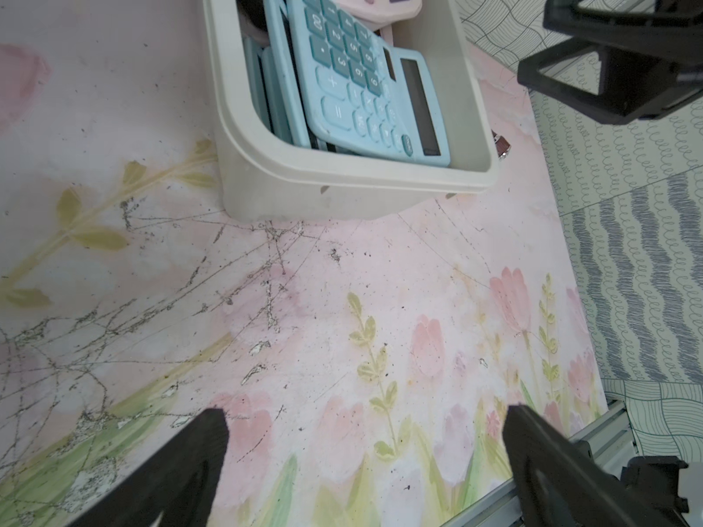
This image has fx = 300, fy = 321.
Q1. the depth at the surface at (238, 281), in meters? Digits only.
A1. 0.257

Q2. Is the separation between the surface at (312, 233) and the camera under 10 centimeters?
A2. no

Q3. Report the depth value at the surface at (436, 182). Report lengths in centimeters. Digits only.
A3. 19.4

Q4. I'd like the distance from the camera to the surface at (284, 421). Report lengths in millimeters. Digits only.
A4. 252

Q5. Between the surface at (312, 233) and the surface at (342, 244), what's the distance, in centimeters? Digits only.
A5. 3.5

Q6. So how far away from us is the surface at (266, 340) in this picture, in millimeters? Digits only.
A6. 259

